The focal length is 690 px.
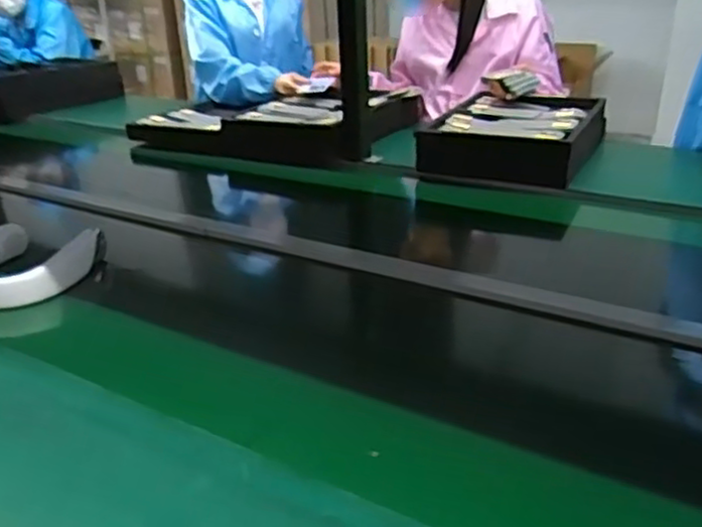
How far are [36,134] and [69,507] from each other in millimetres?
2009

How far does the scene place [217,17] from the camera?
2.009m

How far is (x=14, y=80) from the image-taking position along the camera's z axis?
6.912ft

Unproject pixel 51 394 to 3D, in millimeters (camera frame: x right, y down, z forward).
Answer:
(-317, 139, 718)

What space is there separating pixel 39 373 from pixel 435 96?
4.704ft

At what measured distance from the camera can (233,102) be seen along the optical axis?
1.970m

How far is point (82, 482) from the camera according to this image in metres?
0.585

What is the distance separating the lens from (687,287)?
5.261ft

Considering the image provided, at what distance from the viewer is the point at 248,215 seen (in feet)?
7.773

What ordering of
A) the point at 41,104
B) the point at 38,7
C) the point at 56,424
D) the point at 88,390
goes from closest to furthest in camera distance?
the point at 56,424 → the point at 88,390 → the point at 41,104 → the point at 38,7

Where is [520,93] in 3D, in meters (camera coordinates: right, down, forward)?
(0.372, -0.372, 1.572)

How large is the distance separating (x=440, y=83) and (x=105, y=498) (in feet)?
5.175

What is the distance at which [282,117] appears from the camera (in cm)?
168.1

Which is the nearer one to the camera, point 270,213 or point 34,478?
point 34,478

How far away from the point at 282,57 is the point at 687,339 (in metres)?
1.400

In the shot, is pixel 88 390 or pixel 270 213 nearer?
pixel 88 390

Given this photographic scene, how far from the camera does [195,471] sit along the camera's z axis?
1.944 ft

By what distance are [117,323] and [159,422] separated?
0.356 meters

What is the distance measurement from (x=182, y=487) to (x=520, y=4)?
1586 mm

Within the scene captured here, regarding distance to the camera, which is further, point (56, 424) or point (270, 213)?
point (270, 213)

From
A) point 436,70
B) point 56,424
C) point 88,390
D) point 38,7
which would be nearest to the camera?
point 56,424

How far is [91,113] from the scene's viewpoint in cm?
235.1

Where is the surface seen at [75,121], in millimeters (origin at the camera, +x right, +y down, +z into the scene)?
(-920, -467, 2333)
